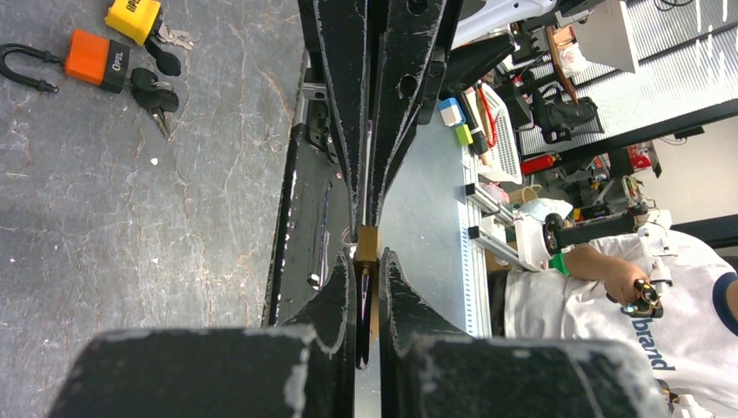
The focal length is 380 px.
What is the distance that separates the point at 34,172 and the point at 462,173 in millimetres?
812

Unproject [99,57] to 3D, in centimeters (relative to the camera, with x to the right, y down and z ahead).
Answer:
(-24.6, -13.6, 33.3)

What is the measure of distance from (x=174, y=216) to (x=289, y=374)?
391 mm

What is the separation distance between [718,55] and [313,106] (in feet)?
15.033

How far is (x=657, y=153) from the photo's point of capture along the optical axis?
13.553ft

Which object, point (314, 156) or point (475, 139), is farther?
point (475, 139)

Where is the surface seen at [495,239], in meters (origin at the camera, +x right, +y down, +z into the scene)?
(0.298, 0.070, 0.932)

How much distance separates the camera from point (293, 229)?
1.589 ft

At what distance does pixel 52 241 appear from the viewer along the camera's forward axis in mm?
294

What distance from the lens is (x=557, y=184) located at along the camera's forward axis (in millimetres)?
4622

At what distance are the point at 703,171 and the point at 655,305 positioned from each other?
162.83 inches

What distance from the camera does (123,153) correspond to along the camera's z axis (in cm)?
34.9

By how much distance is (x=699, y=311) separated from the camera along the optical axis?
2.773 ft

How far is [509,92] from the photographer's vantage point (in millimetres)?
3269

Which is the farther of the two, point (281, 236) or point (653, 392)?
point (281, 236)

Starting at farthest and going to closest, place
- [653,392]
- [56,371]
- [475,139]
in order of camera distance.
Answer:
[475,139]
[56,371]
[653,392]

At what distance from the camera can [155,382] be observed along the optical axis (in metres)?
0.031

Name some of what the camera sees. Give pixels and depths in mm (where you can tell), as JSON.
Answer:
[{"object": "yellow padlock", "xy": [132, 16]}, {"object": "orange padlock", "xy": [96, 59], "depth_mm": 332}]
